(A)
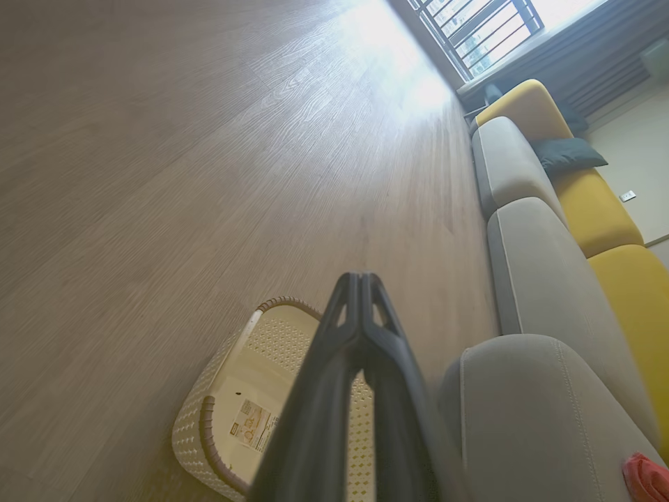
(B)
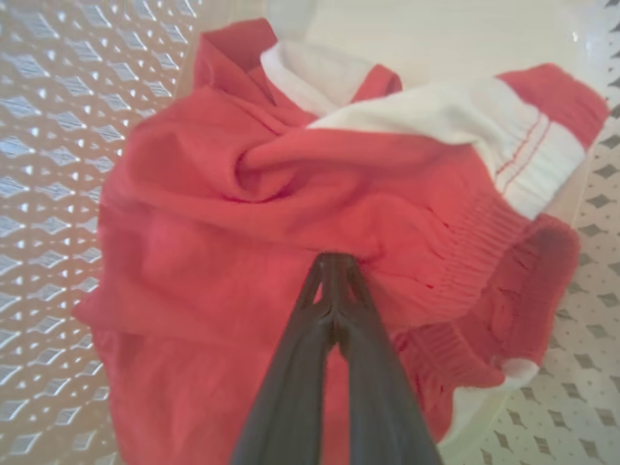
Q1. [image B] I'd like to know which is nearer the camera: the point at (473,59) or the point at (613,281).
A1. point at (613,281)

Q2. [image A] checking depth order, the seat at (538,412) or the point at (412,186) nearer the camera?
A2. seat at (538,412)

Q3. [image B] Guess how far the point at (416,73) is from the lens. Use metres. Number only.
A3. 0.15

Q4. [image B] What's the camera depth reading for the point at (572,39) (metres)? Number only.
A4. 0.12

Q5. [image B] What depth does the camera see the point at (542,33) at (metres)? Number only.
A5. 0.12

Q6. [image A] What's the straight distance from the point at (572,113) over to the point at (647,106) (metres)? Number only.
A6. 0.60

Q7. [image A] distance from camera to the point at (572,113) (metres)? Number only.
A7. 3.04

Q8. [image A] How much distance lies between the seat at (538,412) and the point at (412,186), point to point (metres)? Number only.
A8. 0.99

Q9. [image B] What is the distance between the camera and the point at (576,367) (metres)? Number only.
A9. 0.11

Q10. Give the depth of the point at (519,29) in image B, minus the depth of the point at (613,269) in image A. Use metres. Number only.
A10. -1.55

